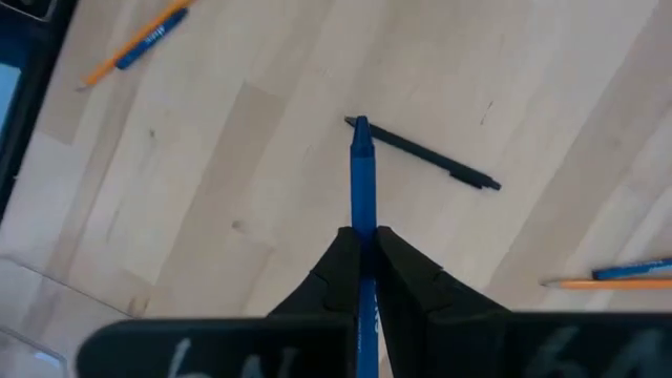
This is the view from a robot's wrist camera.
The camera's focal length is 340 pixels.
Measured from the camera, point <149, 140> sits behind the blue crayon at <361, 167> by 23.4 centimetres.
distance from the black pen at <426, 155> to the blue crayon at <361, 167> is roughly 20.9 centimetres
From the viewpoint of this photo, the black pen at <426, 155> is 29.8 centimetres away.
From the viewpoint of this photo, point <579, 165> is 28.6 centimetres away.
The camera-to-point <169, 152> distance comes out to 33.5 centimetres.
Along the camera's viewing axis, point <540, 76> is 28.3 centimetres out.
